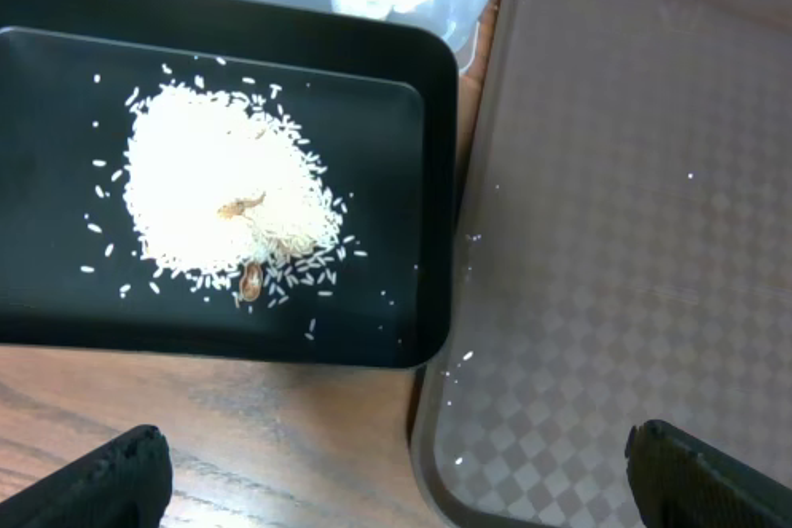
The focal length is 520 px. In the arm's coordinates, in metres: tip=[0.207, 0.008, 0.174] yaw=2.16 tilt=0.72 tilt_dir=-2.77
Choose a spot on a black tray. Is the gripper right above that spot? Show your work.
Black tray: at (3, 45)
Where the gripper would land: (327, 414)
Offset right in the image ~ -0.188 m
Offset up in the image ~ 0.194 m
Image right, in the arm's axes = (cos(yaw), sin(yaw)) = (cos(2.16), sin(2.16)) = (-0.556, 0.831)
Image up, in the arm's axes = (-sin(yaw), cos(yaw)) = (-0.831, -0.556)
Move = offset right * image right + offset up * image up = -0.188 * (-0.556, 0.831) + 0.194 * (-0.831, -0.556) = (-0.057, -0.264) m
Goal = tip + move = (0.207, 0.008) + (-0.057, -0.264) = (0.150, -0.256) m
Length of the move = sqrt((-0.057)**2 + (-0.264)**2) = 0.270 m
Lined up (within 0.02 m)? 0.270 >= 0.02, so no
